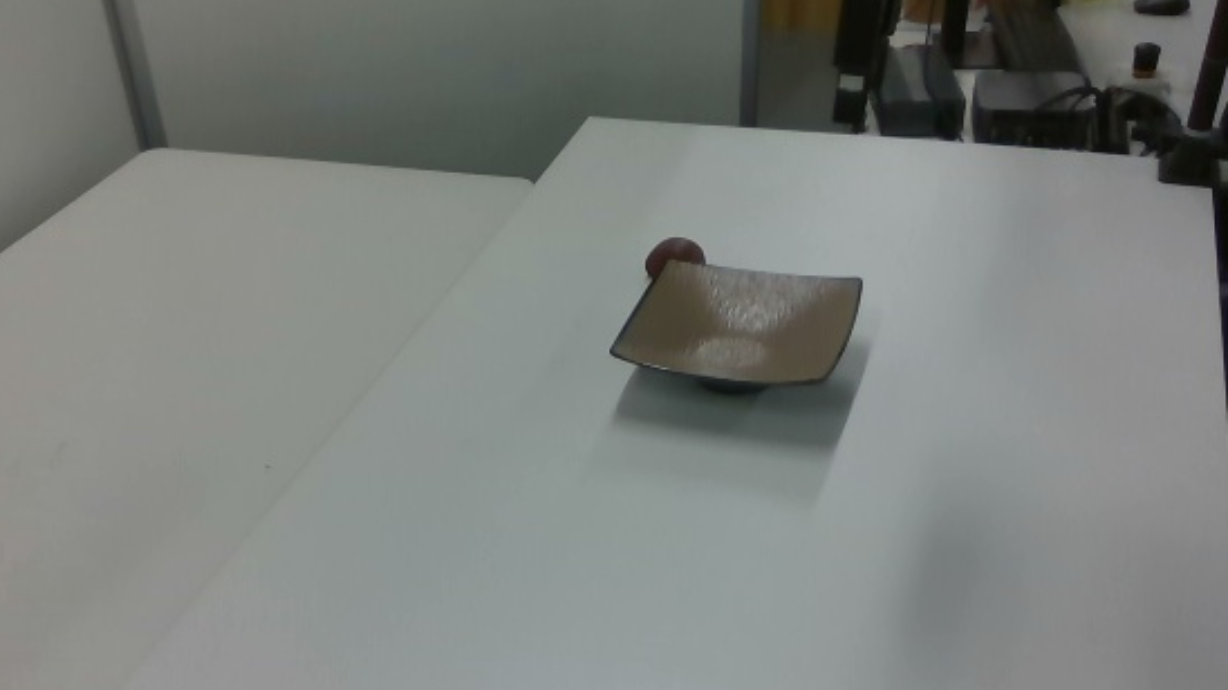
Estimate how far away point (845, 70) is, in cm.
95.5
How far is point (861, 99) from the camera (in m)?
0.983
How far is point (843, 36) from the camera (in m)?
0.943
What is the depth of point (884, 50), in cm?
104.9
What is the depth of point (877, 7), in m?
0.928
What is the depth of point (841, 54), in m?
0.949
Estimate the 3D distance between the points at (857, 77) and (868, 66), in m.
0.023
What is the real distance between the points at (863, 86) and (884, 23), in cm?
4.4
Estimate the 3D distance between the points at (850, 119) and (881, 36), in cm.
6.0
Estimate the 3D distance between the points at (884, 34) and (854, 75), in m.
0.034
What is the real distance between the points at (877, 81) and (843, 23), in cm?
13.6
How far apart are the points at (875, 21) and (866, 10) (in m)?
0.010
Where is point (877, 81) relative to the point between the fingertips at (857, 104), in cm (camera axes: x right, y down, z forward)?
2.3, -2.5, 2.9
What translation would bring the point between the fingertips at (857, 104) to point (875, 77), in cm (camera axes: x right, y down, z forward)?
2.1, -2.9, 2.7
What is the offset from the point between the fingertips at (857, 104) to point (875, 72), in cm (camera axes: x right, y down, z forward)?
2.0, -3.2, 2.6
